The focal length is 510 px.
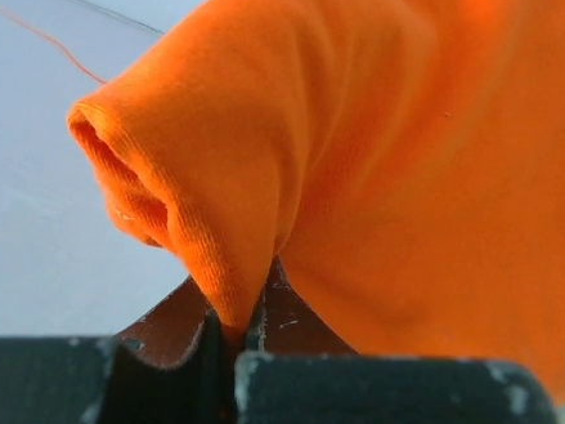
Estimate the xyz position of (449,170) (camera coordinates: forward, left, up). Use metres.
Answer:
(0.184, -0.061, 0.015)

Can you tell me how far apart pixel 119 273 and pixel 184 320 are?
1.117 feet

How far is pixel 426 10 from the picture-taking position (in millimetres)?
179

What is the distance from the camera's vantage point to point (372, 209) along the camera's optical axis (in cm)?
16.6

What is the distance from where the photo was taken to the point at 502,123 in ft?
0.642

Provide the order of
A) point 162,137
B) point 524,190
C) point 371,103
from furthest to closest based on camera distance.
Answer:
point 524,190, point 371,103, point 162,137

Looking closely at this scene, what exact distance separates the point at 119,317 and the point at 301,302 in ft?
1.130

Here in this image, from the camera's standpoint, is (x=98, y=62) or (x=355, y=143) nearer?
(x=355, y=143)

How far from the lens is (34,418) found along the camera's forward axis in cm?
3.1

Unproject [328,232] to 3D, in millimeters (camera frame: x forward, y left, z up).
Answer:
(158, -14, -6)

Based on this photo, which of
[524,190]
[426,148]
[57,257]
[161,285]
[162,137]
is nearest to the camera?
[162,137]

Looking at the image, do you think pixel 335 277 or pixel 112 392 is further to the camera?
pixel 335 277

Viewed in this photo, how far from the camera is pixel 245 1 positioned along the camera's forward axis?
0.109 metres

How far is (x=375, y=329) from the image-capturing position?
0.168 meters

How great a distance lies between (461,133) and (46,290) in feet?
1.033

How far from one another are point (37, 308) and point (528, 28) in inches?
13.93

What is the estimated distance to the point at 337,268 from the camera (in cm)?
16.2

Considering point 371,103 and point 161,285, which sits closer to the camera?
point 371,103

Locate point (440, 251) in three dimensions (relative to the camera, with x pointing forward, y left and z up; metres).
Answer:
(0.184, -0.057, -0.014)

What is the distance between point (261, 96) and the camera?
0.101 meters

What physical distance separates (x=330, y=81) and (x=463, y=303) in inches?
4.17

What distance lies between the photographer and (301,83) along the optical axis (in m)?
0.117

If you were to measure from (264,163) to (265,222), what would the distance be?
0.012 metres
